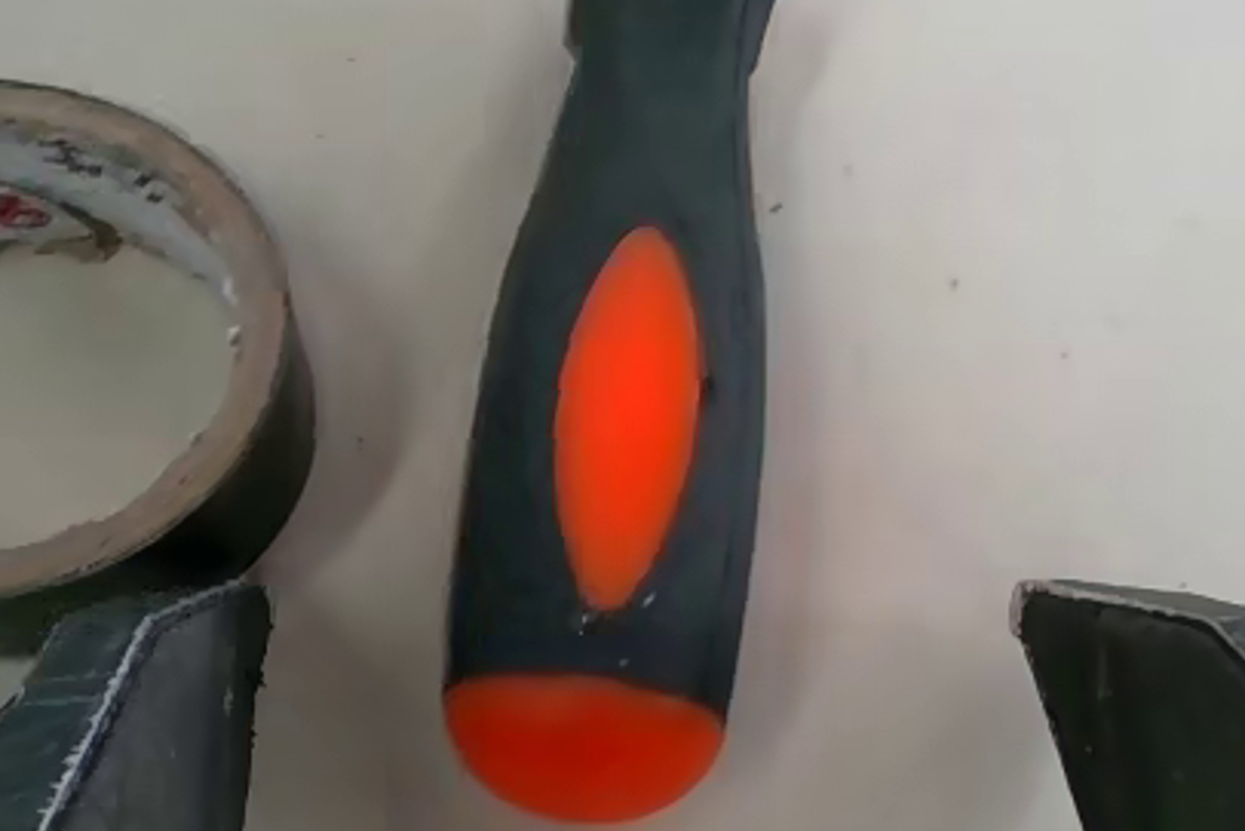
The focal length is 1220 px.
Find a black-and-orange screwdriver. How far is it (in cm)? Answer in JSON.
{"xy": [614, 461], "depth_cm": 10.1}
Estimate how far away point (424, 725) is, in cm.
11.1
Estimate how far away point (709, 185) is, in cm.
11.3
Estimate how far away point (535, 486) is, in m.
0.101
